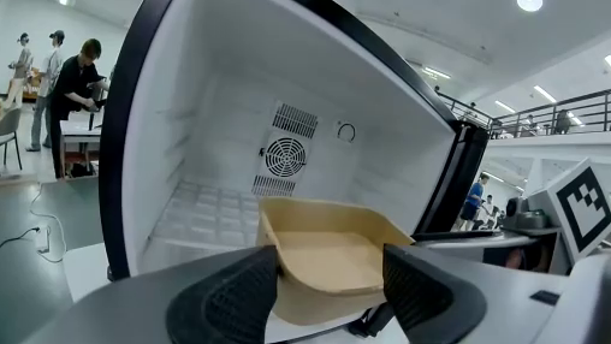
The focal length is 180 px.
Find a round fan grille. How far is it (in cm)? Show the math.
Position in the image: (284, 156)
Edges: (267, 166), (303, 148)
Size in pixels = sqrt((303 - 267)^2 + (166 - 148)^2) = 40 px
True size: about 8.0 cm
Distance from the camera = focal length * true size / size in pixels = 180 * 8.0 / 40 = 36.0 cm
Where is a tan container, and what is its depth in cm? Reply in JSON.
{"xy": [330, 244], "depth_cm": 15.1}
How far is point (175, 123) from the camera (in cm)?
15.7
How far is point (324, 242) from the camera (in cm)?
15.1
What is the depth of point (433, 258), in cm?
7.1
